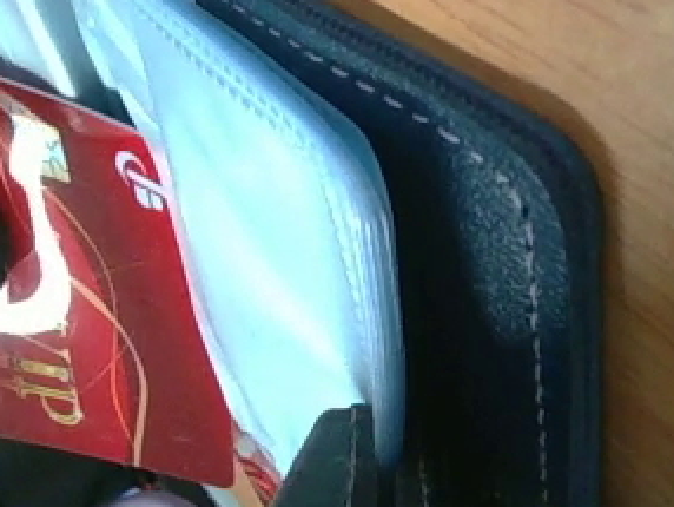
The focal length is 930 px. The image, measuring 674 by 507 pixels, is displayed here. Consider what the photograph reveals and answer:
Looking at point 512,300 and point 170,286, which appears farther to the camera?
point 170,286

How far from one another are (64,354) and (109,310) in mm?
18

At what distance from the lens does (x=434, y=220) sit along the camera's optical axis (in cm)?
7.2

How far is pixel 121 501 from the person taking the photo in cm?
43.0

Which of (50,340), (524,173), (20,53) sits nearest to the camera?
(524,173)

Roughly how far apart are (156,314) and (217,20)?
0.074 metres

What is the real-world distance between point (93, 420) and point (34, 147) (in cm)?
6.1

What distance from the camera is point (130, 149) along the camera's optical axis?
12.5cm

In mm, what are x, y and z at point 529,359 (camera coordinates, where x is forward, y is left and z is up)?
(71, -15, -8)

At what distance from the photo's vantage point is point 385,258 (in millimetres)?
76

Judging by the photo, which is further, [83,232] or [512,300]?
[83,232]

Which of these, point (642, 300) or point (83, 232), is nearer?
point (642, 300)

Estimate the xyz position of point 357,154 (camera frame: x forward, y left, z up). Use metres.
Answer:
(0.073, -0.002, 0.008)

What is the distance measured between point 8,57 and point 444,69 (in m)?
0.092

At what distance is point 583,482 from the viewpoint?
0.078 meters

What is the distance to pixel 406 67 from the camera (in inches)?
2.55

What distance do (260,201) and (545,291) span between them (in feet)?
0.123

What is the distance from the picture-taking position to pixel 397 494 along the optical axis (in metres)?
0.083

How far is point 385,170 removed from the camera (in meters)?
0.075

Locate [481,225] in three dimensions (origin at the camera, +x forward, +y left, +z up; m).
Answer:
(0.066, -0.010, 0.002)

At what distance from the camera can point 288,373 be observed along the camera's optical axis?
113 millimetres

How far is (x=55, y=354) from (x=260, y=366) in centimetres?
5.9

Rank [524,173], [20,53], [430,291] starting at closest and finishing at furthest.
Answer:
1. [524,173]
2. [430,291]
3. [20,53]
